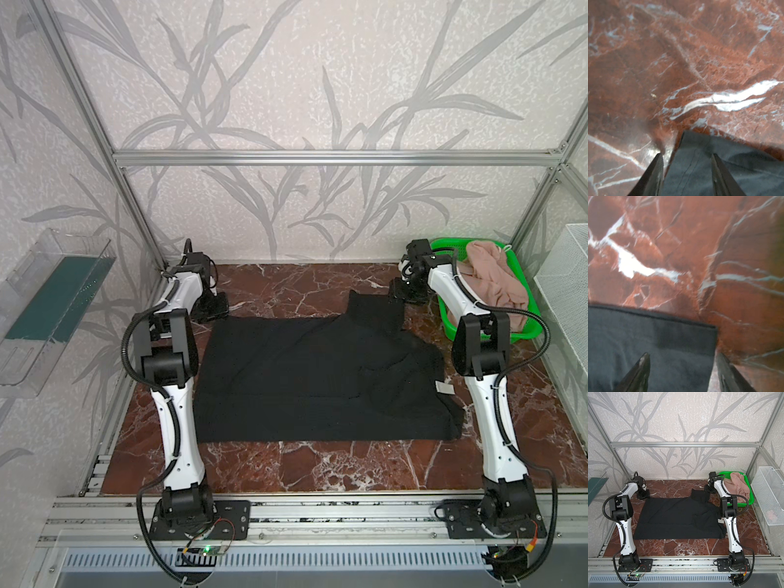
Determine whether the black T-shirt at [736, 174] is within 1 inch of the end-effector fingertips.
No
